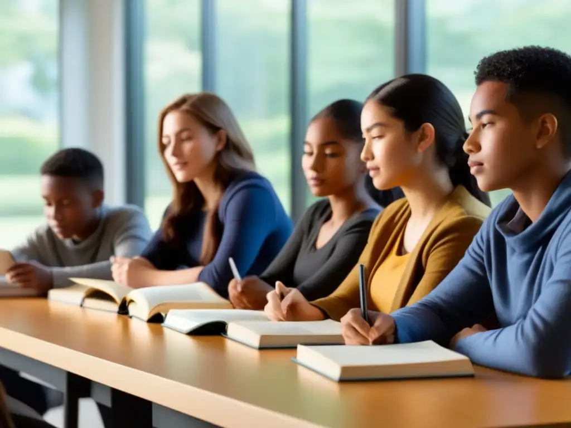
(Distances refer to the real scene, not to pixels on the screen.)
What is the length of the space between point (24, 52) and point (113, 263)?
4.20 m

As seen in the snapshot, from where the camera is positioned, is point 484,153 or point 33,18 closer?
point 484,153

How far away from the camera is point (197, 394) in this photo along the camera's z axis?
2.21 meters

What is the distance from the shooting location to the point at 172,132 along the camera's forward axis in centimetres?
457

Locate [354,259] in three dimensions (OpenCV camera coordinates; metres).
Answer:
(0.18, 0.12, 3.73)

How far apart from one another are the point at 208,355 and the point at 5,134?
6.03 m

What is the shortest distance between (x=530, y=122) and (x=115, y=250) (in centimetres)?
283

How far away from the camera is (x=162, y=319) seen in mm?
3535

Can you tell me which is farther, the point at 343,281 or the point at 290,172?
the point at 290,172

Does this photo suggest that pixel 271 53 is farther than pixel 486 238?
Yes

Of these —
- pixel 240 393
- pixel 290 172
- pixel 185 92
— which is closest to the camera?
pixel 240 393

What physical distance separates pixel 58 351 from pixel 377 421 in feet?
4.25

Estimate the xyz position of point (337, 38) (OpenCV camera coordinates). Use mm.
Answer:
(229, -782, 6322)

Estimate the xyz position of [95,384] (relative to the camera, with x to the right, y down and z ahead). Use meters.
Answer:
(-0.41, 0.37, 3.08)

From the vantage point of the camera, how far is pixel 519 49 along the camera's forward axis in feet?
8.69

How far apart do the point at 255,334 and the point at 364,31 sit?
3444 mm

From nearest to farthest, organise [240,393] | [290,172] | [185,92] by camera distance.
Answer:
[240,393], [290,172], [185,92]

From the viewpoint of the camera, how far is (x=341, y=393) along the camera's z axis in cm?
212

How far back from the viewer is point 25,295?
464 cm

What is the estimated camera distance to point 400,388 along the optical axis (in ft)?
7.13

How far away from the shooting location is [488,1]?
16.8ft

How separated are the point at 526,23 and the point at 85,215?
1711 millimetres

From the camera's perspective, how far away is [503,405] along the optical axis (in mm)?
2010
